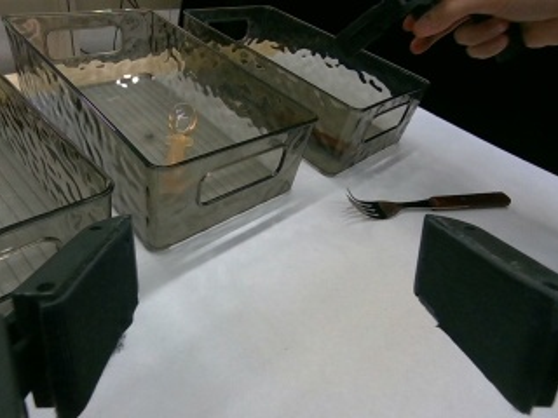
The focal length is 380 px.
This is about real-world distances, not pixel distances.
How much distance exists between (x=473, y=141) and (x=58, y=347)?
22.31 inches

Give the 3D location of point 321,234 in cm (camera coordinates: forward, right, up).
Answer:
(32.0, 3.5, -2.1)

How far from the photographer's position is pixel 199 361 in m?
0.213

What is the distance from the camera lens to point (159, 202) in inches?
9.11

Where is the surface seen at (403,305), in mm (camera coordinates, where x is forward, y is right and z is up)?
(284, 90, -71)

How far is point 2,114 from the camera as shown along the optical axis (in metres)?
0.275

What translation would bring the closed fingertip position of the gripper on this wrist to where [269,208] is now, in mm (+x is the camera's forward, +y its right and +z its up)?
(215, -9, 8)

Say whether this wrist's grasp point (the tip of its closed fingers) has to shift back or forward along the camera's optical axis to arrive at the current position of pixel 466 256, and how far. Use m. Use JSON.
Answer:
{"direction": "back", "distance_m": 0.033}

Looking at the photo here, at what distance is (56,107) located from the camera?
0.963ft

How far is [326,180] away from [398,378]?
0.647 feet

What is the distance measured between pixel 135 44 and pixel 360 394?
1.364ft

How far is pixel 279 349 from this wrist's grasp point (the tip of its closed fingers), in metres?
0.142

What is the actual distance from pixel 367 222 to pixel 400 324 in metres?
0.103

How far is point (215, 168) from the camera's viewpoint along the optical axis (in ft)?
0.805

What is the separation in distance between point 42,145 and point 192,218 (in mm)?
111

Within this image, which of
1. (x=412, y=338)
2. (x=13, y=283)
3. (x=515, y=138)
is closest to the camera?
(x=13, y=283)

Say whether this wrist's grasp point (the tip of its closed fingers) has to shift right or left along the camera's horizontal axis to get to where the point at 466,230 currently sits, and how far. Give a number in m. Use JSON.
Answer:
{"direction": "right", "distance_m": 0.041}

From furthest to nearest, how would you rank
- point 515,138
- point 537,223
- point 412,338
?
1. point 515,138
2. point 537,223
3. point 412,338

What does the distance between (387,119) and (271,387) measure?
293 millimetres

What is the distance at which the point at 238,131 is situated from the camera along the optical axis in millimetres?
381

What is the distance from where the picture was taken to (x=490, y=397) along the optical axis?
245mm

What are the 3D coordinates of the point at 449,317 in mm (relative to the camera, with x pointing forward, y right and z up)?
(86, 37, -24)

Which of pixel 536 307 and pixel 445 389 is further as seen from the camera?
pixel 445 389

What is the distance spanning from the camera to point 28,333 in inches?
2.35

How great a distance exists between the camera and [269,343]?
23.3 cm

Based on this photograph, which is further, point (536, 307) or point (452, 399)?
point (452, 399)

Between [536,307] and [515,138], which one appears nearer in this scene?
[536,307]
